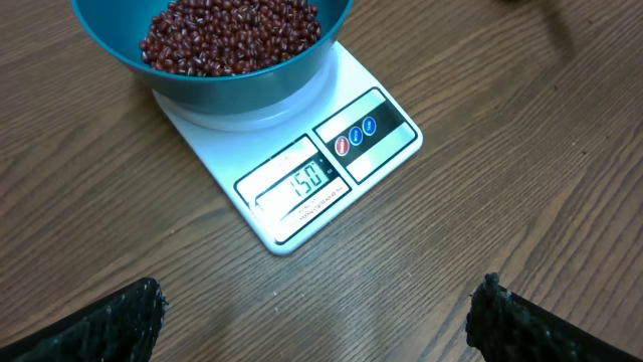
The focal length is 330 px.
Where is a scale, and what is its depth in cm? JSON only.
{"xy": [297, 155], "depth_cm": 24.3}
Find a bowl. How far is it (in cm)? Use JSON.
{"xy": [115, 19], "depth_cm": 20.8}
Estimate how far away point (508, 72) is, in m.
0.31
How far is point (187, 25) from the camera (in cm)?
23.7
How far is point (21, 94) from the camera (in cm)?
26.8
